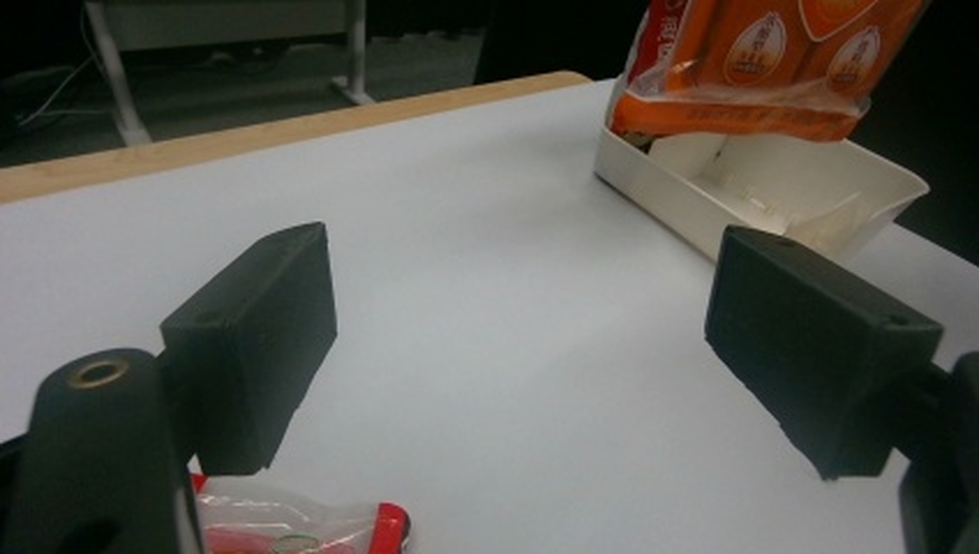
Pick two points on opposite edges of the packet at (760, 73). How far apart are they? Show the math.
Real size ≈ 17.7 cm
Edges: (624, 73), (880, 73)
Apparent size = 880 − 624 = 256 px
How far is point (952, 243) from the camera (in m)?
0.529
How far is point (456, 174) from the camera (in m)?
0.446
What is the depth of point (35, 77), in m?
1.583
